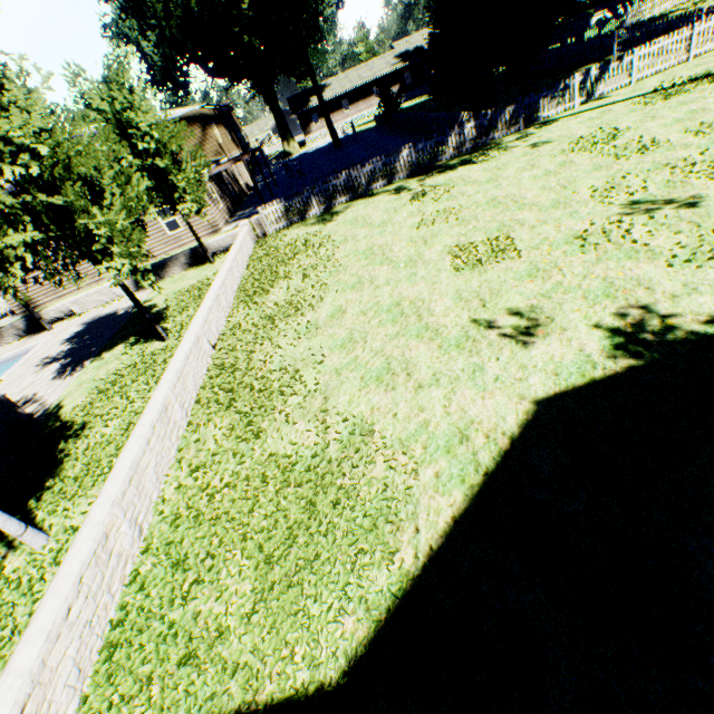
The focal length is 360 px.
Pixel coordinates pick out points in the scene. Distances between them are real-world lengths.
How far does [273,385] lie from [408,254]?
5.35m

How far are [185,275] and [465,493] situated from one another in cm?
1703

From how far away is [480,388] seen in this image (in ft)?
17.3

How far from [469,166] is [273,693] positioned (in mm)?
16732

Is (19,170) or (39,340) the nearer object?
(19,170)

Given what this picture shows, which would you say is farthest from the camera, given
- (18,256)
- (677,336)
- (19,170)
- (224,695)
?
(18,256)

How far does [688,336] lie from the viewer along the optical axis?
15.5 ft

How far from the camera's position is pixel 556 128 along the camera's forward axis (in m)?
14.6

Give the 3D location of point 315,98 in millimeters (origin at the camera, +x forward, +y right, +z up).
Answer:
(54062, -6335, 39111)

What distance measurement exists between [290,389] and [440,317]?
3247 mm

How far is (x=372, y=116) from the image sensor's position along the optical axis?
2199 inches

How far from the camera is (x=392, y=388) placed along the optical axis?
5.91m

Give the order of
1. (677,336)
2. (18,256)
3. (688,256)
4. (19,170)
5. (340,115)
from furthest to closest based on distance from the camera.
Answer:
1. (340,115)
2. (18,256)
3. (19,170)
4. (688,256)
5. (677,336)

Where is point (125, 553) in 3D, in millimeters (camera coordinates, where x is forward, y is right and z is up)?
(4859, -3151, -2680)

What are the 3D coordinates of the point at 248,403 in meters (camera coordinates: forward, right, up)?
(6.93, -2.11, -0.90)

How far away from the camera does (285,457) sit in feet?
18.1

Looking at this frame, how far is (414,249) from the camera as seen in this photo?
1007 cm

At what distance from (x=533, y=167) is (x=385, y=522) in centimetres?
1261

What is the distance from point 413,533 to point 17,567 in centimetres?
632

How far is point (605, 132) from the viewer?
12.2 meters

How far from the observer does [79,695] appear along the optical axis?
3.77 m

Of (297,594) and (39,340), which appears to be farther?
(39,340)
